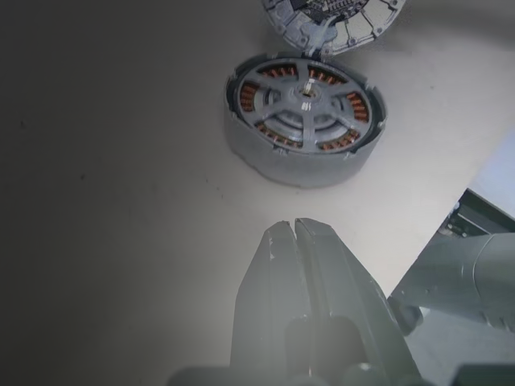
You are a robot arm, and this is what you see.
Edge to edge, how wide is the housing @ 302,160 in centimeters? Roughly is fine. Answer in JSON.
{"result_cm": 8}
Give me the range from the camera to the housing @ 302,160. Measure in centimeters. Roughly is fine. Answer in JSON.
{"result_cm": 15}
